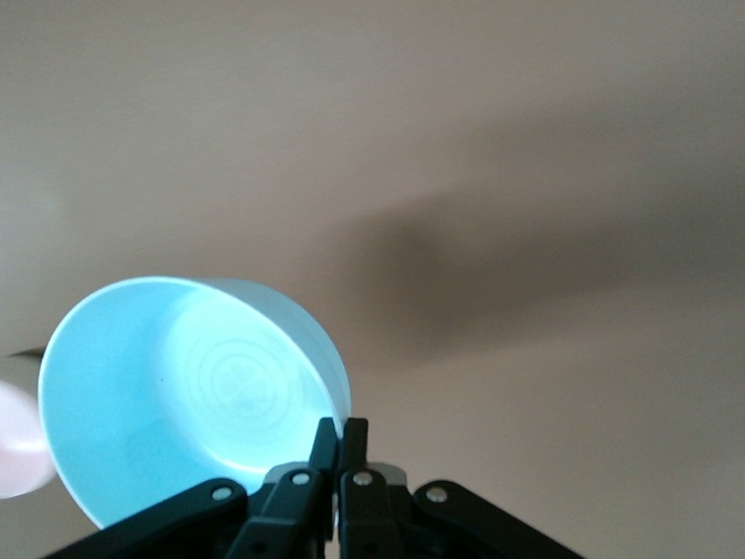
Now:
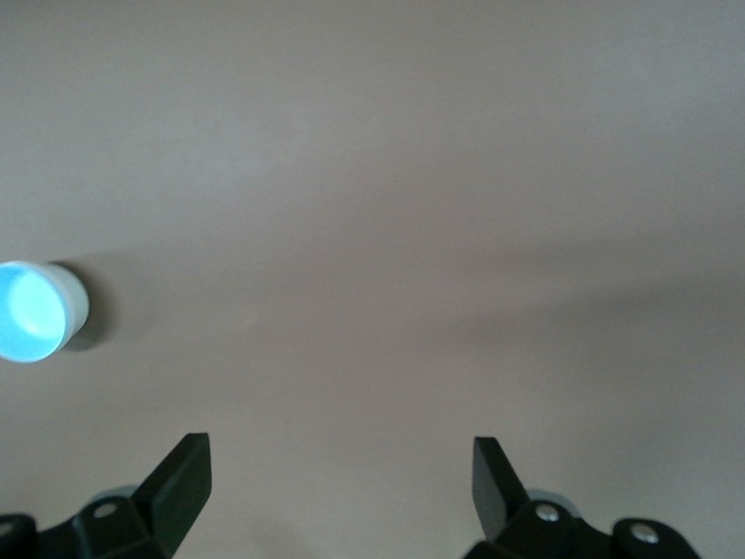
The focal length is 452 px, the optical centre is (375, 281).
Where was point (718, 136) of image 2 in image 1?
out of view
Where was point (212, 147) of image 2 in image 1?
[210, 167]
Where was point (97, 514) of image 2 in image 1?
on the gripper
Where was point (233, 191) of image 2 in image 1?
[253, 233]
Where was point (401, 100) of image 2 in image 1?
[528, 48]
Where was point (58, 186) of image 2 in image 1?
[4, 247]
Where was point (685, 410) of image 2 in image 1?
out of view
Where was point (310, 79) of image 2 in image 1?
[358, 30]
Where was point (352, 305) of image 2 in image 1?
[453, 386]
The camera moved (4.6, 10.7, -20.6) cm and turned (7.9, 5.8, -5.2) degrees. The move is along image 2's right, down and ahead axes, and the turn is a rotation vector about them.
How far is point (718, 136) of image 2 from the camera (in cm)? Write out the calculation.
Same point in image 1: out of view, so can't triangulate
Depth by eye ≈ 48.5 cm
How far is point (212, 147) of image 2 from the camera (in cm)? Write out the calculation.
Same point in image 1: (210, 167)
Lens distortion: small
Without the rotation = (210, 167) rotated by (-7.9, -5.8, 5.2) degrees = (170, 211)
Parallax in y = 211 - 147 = 64 px
Pixels from centre = 211 - 281 = -70 px
Depth = (focal length · move down - pixels from centre · move ahead) / parallax = (452 · 10.7 - (-70) · (-20.6)) / 64 = (4836.4 - 1442) / 64 = 3394.4 / 64 = 53.0 cm
